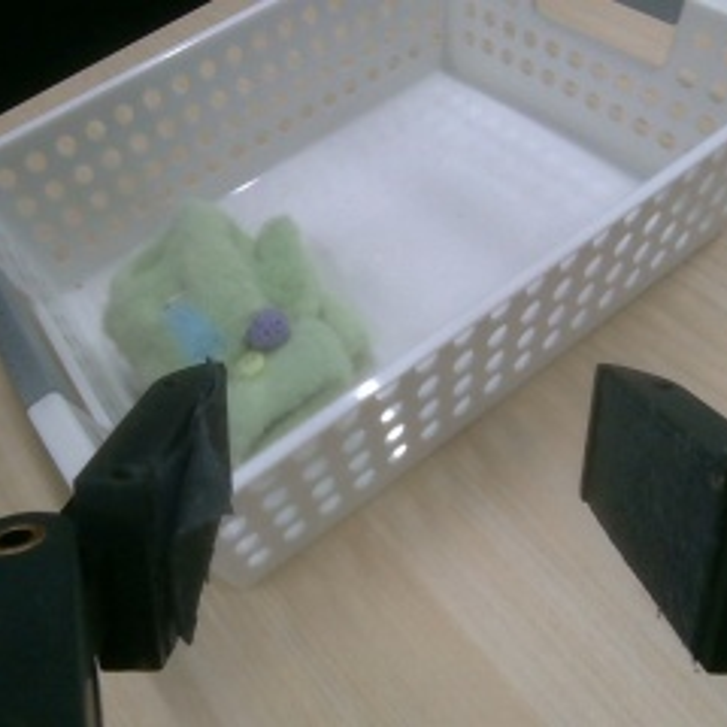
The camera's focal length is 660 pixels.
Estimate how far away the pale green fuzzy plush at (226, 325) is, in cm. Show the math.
True size ≈ 8.1 cm
Edge pixels: (147, 383), (311, 263)
Size in pixels = √((311 - 147)² + (383 - 263)²) = 203 px
Distance from the camera = focal length × true size / size in pixels = 660 × 8.1 / 203 = 26.3 cm
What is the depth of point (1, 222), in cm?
29.5
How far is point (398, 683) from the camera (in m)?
0.21
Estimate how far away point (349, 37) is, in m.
0.34
